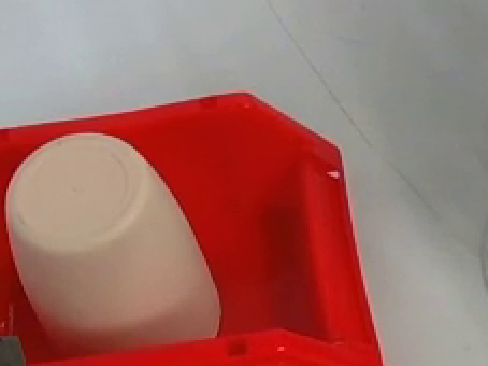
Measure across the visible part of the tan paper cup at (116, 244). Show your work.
Physical size ≈ 7.0 cm
Endpoints: (23, 282), (184, 218)
Size in pixels = sqrt((184 - 23)^2 + (282 - 218)^2) = 173 px
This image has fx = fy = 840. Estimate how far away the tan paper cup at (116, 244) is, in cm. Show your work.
Distance = focal length * physical size / size in pixels = 840 * 7.0 / 173 = 34.0 cm
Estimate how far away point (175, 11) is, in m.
0.48
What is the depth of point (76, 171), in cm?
33.7
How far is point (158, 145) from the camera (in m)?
0.38
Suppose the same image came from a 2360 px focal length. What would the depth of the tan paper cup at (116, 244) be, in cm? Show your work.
Distance = focal length * physical size / size in pixels = 2360 * 7.0 / 173 = 95.5 cm
